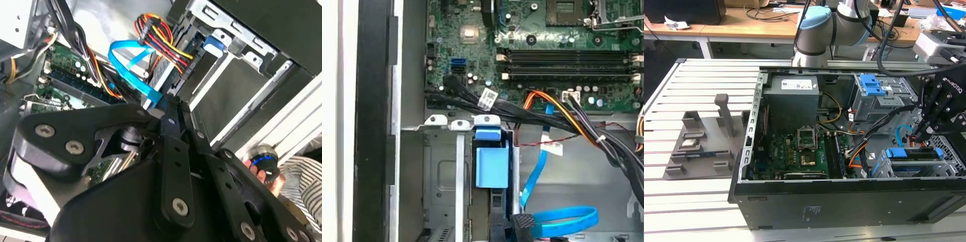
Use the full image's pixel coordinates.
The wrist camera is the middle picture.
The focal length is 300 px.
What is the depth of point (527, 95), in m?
0.315
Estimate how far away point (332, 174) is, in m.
0.362
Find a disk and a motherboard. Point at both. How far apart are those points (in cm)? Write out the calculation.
Disk: at (493, 163), depth ~ 19.7 cm
Motherboard: at (551, 12), depth ~ 34.0 cm
Offset in the image plane ~ 16.3 cm
Depth offset = 34.0 - 19.7 = 14.3 cm
Straight-line distance = sqrt(offset in the image plane**2 + depth offset**2) = sqrt(16.3**2 + 14.3**2) = 21.7 cm
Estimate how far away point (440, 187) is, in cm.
35.1
